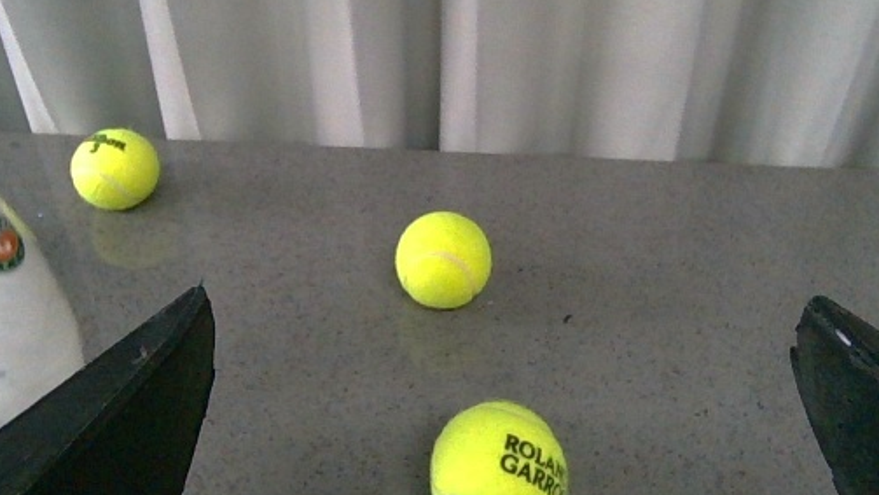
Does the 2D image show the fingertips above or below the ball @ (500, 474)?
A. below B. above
B
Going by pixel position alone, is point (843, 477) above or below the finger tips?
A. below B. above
A
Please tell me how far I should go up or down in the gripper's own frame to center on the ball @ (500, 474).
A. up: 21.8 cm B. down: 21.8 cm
B
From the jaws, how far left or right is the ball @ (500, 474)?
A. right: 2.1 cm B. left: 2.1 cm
A
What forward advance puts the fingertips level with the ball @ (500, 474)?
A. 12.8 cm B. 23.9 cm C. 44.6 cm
A
